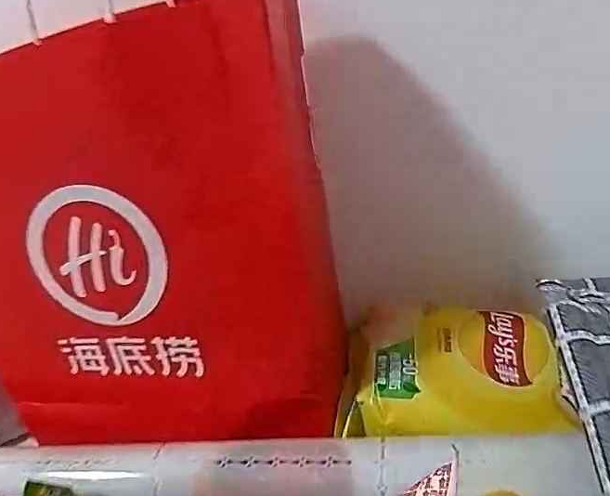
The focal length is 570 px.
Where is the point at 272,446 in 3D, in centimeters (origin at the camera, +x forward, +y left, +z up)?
(28.7, 1.8, -10.3)

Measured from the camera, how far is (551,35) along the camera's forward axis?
1.030 feet

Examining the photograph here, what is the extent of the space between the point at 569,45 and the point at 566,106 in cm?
4.1

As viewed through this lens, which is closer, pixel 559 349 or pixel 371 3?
pixel 559 349

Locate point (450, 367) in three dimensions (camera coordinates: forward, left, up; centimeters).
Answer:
(33.7, -8.9, -7.1)

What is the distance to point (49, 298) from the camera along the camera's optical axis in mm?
304

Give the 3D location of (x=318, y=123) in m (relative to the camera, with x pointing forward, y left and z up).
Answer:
(0.360, -0.008, 0.080)

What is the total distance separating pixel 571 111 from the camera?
332 millimetres

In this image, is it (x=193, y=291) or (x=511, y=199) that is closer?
(x=193, y=291)

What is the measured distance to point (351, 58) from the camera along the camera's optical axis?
0.340 m

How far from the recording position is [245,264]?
0.271m

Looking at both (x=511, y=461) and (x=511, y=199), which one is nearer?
(x=511, y=461)

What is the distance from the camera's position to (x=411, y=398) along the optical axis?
1.042 feet

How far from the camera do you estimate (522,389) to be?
12.70 inches

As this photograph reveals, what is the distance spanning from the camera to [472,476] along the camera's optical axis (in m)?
0.258

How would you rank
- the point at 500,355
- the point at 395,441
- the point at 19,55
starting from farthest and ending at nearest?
1. the point at 500,355
2. the point at 395,441
3. the point at 19,55

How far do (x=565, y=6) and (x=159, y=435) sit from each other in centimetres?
36.6

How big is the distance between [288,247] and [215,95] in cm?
7.7

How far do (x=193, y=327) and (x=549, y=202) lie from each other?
0.242m

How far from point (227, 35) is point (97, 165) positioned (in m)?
0.089

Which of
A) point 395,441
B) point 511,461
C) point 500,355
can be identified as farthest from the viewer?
point 500,355

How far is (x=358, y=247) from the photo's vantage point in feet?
1.296

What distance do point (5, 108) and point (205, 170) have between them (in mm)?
108
